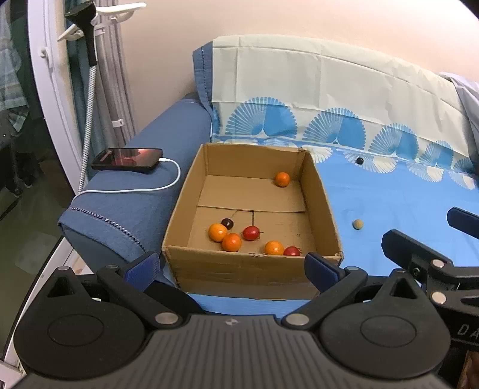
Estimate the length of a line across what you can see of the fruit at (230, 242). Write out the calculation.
Actual size ≈ 3.7 cm
Edge pixels: (222, 241), (241, 244)
Apparent size = √((241 − 222)² + (244 − 241)²) = 19 px
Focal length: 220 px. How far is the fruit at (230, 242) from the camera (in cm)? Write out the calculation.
Distance = focal length × actual size / apparent size = 220 × 3.7 / 19 = 42.8 cm
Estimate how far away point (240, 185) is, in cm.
59.6
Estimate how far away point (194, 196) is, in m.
0.509
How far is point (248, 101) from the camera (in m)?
0.763
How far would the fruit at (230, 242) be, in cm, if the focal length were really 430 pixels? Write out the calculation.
Distance = focal length × actual size / apparent size = 430 × 3.7 / 19 = 83.7 cm
